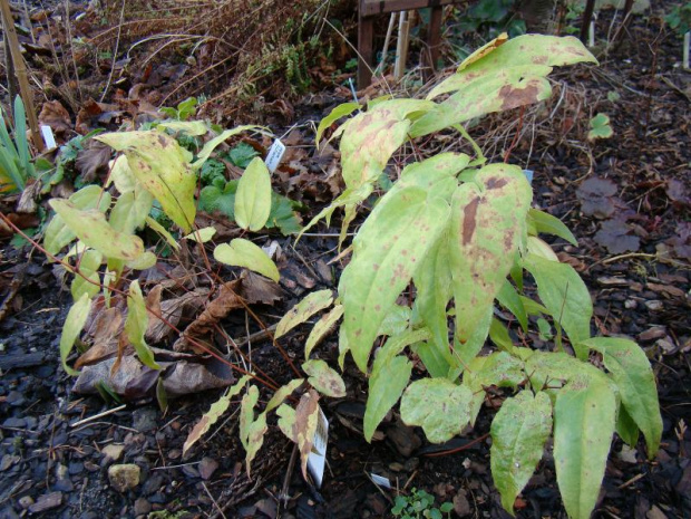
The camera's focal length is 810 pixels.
the drooping leaf at (x=485, y=247) observed depth: 428 millimeters
the wooden post at (x=432, y=41) distance from viewpoint: 1061 millimeters
depth at the spot at pixel (x=318, y=8): 1119 millimeters
foreground pick, the spot at pixel (x=273, y=239) vs the spot at pixel (x=48, y=397): the spot at pixel (x=48, y=397)
camera-to-spot at pixel (x=329, y=25) distance: 1106 millimeters
Euclidean distance the drooping leaf at (x=485, y=247) to the wooden post at (x=432, y=41): 692 millimeters
the spot at pixel (x=273, y=239) to the spot at pixel (x=329, y=25) straight line: 413 millimeters
